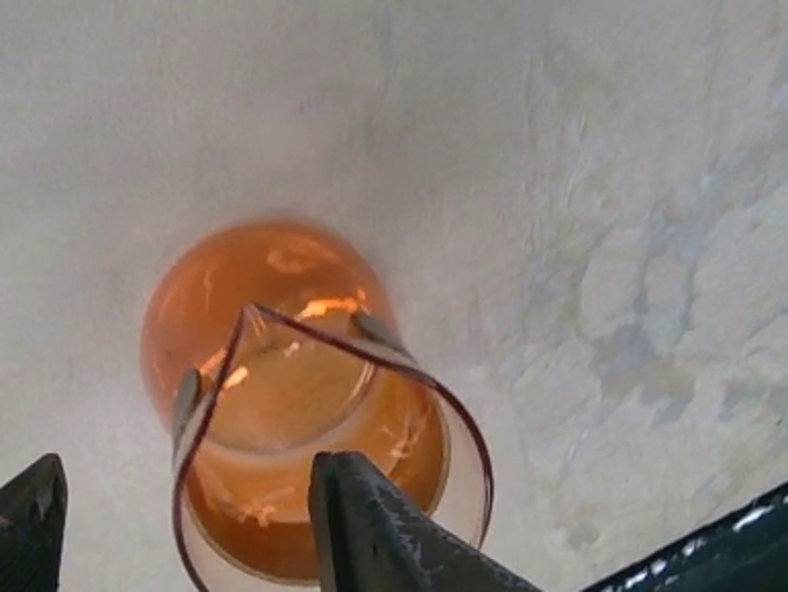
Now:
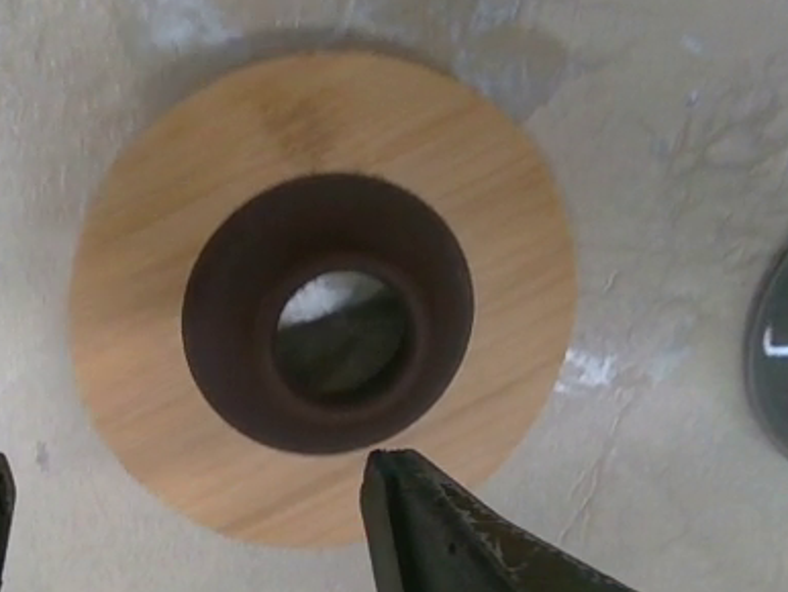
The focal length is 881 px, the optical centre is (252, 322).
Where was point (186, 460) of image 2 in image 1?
out of view
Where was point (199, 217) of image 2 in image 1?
out of view
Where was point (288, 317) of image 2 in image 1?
out of view
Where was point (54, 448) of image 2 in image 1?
out of view
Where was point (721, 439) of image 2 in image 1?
out of view
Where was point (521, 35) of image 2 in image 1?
out of view
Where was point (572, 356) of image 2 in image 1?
out of view
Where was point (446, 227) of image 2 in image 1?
out of view
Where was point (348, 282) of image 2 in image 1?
out of view
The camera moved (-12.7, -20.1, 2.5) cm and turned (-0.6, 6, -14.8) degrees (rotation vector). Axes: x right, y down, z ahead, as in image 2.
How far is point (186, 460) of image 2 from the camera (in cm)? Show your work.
Same point in image 1: out of view, so can't triangulate
Depth by eye ≈ 21.1 cm
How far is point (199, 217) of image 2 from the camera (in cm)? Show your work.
Same point in image 1: out of view, so can't triangulate
Depth by eye ≈ 19.3 cm
